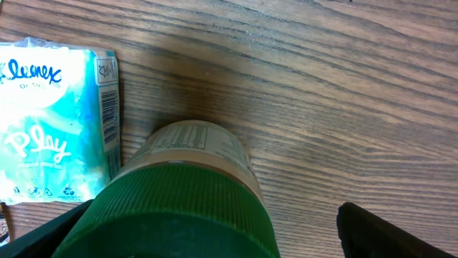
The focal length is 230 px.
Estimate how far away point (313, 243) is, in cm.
16.0
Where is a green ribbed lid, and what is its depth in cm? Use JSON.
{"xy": [174, 211], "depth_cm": 5.7}
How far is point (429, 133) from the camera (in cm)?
14.2
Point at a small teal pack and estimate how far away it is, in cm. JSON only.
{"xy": [59, 92], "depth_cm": 10.0}
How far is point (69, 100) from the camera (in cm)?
10.1
